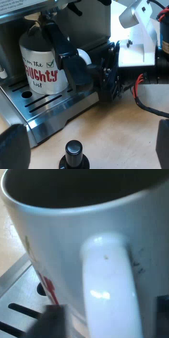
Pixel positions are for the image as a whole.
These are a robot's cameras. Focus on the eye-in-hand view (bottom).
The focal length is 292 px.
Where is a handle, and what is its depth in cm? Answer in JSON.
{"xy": [110, 289], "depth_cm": 9.0}
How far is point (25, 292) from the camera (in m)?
0.210
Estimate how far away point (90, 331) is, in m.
0.089
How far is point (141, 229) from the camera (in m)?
0.107
